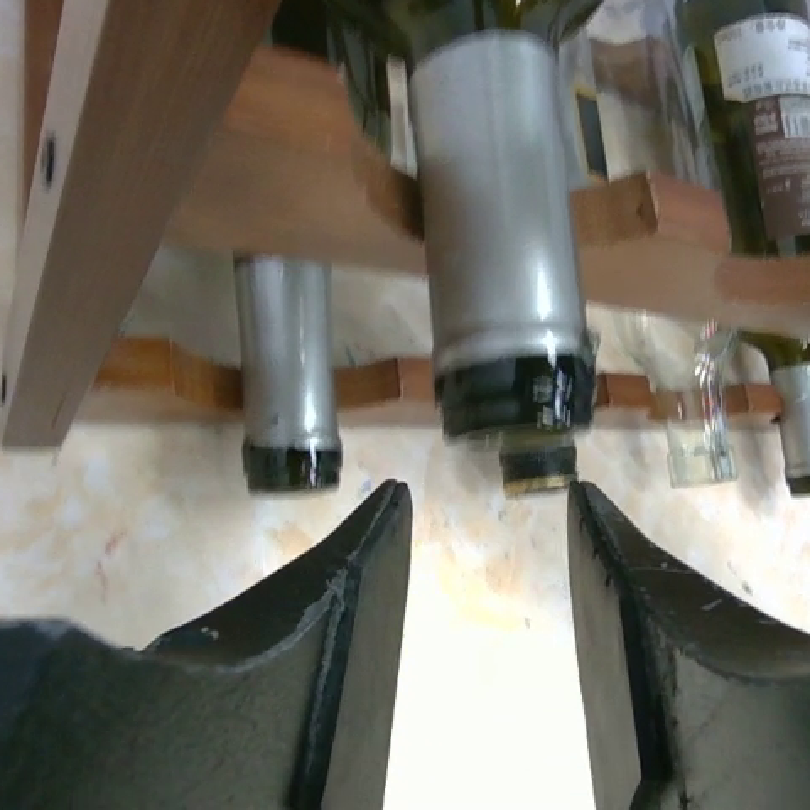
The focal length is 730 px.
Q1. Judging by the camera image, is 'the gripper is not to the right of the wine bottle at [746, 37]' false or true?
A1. true

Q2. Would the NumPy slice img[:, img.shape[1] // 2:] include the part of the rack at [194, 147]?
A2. no

